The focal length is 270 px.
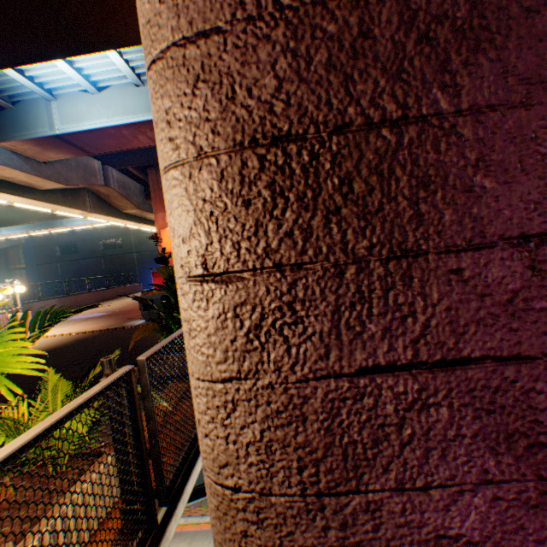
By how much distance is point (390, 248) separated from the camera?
0.88 meters

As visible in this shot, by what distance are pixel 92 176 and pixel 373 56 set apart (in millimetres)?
19277

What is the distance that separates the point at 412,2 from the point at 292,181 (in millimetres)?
641

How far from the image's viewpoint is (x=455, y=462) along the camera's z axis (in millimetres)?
912

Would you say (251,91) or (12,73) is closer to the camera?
(251,91)

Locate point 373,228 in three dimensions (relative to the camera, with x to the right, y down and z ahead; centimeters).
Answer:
(32, -14, 88)

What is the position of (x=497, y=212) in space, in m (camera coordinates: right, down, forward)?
(0.70, -0.19, 0.86)

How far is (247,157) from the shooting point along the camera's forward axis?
2.93 feet

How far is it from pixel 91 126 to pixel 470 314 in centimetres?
1359

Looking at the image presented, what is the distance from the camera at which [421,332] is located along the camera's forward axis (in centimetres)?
89

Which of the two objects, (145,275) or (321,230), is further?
(145,275)

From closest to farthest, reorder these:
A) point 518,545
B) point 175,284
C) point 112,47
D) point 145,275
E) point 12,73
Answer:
point 518,545 → point 175,284 → point 112,47 → point 12,73 → point 145,275

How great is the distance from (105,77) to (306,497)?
44.5 ft

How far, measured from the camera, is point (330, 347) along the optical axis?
0.91 meters

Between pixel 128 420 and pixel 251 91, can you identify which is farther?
pixel 128 420

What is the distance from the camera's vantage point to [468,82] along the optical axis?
838 millimetres

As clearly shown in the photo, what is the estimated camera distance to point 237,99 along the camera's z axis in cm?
89

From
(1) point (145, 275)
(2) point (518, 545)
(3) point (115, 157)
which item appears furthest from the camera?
(1) point (145, 275)

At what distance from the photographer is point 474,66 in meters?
0.83

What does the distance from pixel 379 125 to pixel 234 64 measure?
501 millimetres

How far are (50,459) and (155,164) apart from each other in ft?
66.8

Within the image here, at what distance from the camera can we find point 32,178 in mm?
12406

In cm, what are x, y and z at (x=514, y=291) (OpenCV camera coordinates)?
(76, 6, 87)
